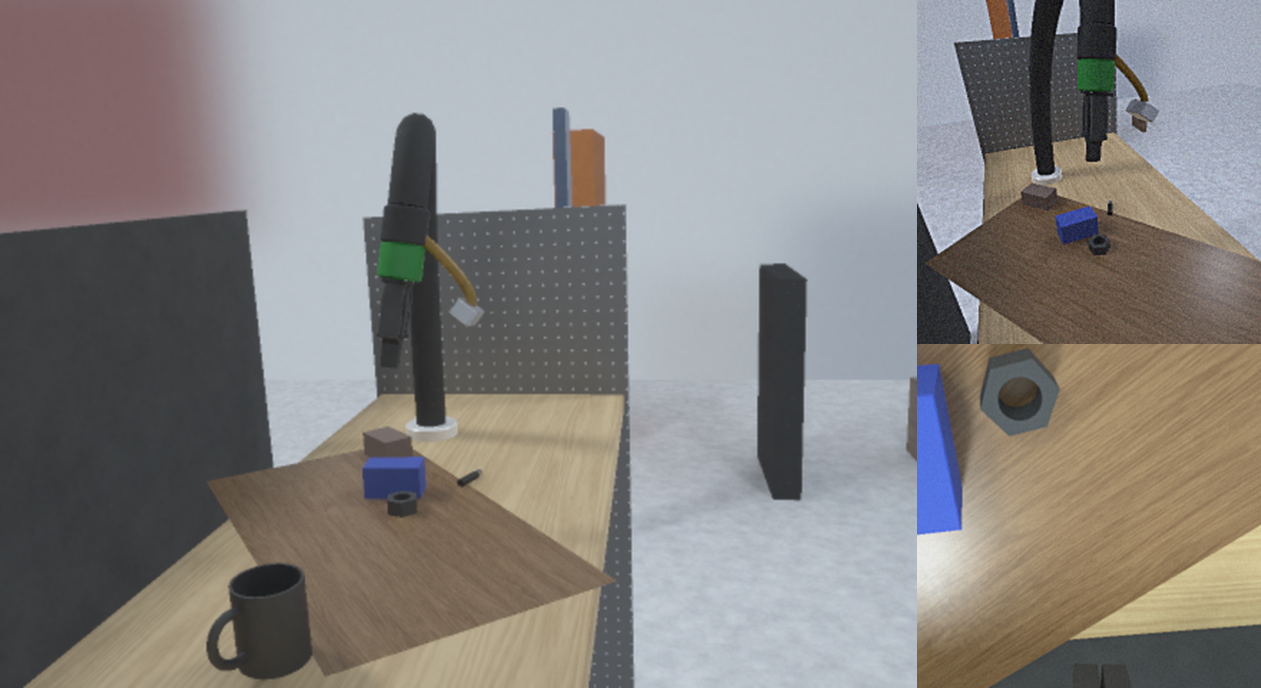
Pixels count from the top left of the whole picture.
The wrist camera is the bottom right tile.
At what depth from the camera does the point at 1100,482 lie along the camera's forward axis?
307mm

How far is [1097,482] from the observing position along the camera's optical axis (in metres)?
0.307

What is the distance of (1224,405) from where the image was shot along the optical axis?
29.4cm

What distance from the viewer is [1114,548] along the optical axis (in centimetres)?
34.5

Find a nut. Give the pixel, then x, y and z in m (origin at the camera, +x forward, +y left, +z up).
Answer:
[1029, 411], at (0.255, 0.034, 0.060)

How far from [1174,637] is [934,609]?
530 mm

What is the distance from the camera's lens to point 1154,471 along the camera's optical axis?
0.312 m

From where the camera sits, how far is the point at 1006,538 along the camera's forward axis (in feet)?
1.043

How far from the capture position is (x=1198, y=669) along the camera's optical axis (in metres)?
0.729

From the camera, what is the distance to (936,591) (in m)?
0.333

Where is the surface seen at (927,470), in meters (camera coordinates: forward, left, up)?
(0.223, 0.083, 0.024)

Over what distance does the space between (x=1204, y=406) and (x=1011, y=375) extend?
5.01 inches

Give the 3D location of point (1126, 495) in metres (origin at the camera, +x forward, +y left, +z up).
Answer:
(0.318, -0.026, 0.014)

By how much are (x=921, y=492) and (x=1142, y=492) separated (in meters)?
0.156
